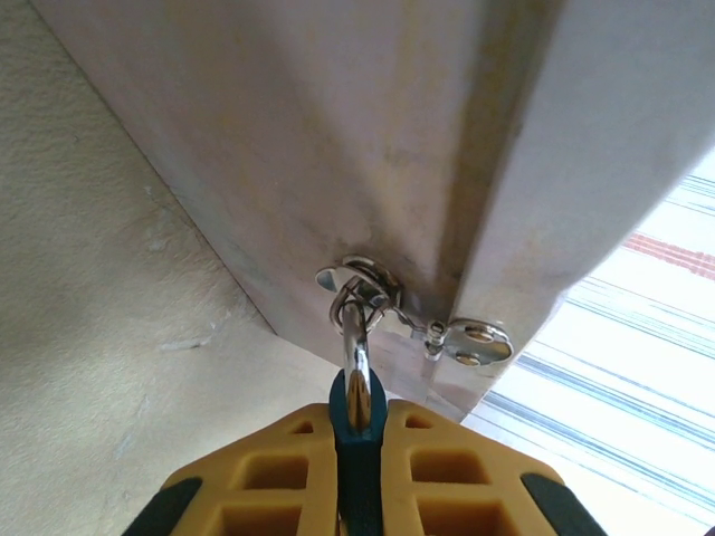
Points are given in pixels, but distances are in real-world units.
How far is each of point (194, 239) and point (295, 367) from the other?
136 mm

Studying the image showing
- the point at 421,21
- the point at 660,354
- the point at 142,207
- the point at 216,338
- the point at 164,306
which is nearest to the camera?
the point at 421,21

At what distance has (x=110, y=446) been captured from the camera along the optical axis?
0.119 metres

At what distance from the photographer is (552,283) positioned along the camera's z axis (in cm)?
5.4

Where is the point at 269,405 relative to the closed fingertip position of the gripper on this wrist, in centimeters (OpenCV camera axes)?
(-4.4, 3.8, 13.0)

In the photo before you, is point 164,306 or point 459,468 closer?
point 459,468

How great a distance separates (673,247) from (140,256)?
736 millimetres

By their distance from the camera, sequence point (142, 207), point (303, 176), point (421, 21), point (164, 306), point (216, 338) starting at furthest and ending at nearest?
1. point (216, 338)
2. point (164, 306)
3. point (142, 207)
4. point (303, 176)
5. point (421, 21)

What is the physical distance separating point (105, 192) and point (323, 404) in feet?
0.203

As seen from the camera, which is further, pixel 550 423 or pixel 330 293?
pixel 550 423

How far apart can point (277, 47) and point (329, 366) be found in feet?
0.894

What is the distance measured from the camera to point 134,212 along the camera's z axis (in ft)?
0.314

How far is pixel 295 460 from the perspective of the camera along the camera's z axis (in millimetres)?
71

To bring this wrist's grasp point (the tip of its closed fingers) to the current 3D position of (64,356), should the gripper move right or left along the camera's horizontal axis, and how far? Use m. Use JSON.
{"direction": "left", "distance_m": 0.063}

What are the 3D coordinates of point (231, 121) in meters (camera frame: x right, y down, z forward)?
(-0.016, -0.019, 0.058)

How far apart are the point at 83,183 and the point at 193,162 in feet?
0.079

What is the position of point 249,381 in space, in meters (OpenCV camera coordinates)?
(-0.044, 0.050, 0.187)

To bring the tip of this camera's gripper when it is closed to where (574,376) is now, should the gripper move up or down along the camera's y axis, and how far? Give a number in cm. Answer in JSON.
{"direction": "down", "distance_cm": 12.9}

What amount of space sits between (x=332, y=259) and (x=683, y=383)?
0.716 m

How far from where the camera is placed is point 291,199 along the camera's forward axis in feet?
0.226

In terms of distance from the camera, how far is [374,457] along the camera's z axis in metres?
0.074

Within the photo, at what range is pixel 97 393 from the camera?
10.7cm

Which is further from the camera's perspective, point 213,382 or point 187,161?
point 213,382

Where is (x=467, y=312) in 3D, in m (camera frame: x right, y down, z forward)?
(0.019, 0.008, 0.071)

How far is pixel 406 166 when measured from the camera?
4.9 cm

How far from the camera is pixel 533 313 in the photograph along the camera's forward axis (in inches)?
2.44

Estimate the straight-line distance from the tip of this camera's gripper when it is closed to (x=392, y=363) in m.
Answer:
0.033
